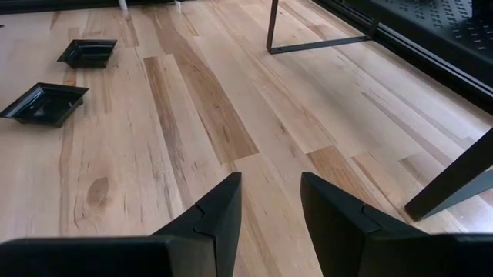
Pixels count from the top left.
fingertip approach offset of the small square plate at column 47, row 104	183 millimeters
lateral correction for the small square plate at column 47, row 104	left
